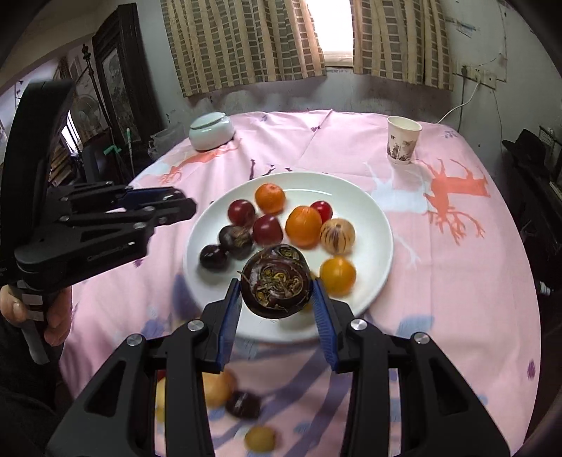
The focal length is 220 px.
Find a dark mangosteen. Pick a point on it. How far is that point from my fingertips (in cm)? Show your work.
Where the fingertips would meet: at (279, 289), depth ≈ 12.9 cm
Dark mangosteen: at (276, 285), depth ≈ 10.8 cm
Ahead = object depth - fingertip depth = 10.8 - 12.9 = -2.1 cm
Right of the fingertips ≈ -0.2 cm
Down from the fingertips ≈ -0.8 cm
Straight-line distance = √(ahead² + right² + down²) = √((-2.1)² + (-0.2)² + (-0.8)²) = 2.3 cm
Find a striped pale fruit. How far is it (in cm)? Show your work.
Pixel: (337, 236)
Edge pixels: (320, 236), (355, 237)
Apparent size = √((355 - 320)² + (237 - 236)²) = 35 px
True size ≈ 3.9 cm
Distance from the camera = focal length × true size / apparent size = 220 × 3.9 / 35 = 24.5 cm
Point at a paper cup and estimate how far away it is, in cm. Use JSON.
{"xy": [402, 140], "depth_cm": 32.6}
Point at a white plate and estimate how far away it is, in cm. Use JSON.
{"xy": [372, 225], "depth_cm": 25.0}
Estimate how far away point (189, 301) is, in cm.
24.0
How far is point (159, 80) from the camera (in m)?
1.158
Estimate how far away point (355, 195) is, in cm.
28.5
